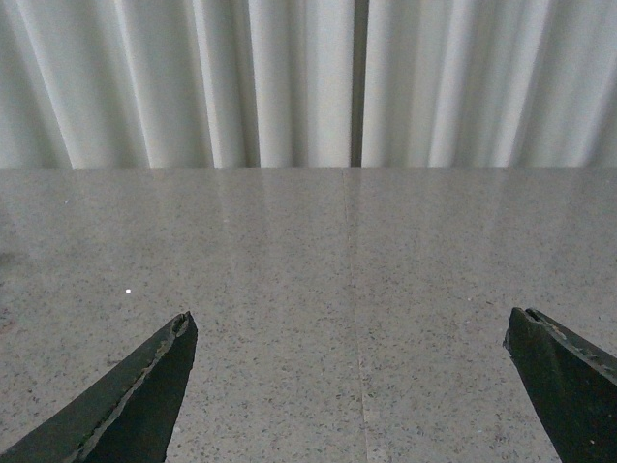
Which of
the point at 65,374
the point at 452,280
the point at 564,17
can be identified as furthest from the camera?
the point at 564,17

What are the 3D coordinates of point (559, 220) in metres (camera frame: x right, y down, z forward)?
(0.322, -0.014, 0.491)

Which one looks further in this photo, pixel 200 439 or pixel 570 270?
pixel 570 270

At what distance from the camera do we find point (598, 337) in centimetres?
31.4

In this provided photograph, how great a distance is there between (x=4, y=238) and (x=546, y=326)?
1.880 feet

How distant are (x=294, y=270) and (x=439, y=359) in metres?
0.167

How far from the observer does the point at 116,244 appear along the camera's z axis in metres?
0.453

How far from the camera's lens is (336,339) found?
0.317 meters

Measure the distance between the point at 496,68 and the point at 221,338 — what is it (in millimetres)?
589

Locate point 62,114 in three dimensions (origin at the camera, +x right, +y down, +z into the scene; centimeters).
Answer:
(-41.7, -19.8, 64.9)

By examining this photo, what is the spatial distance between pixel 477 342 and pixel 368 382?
0.331 ft

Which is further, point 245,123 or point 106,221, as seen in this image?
point 245,123

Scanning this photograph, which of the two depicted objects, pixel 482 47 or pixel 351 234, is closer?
pixel 351 234

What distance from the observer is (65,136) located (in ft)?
2.196

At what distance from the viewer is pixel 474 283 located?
14.93 inches

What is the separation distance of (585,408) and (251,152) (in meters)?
0.681

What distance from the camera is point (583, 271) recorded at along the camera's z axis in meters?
0.393

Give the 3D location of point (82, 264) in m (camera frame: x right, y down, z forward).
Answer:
(-0.245, 0.036, 0.415)

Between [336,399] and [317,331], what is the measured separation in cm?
6.7

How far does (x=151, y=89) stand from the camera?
633 millimetres

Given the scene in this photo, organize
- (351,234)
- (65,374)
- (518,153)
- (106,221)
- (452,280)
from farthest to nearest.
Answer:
(518,153), (106,221), (351,234), (452,280), (65,374)

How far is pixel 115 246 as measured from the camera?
1.472ft

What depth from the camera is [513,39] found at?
1.926 feet
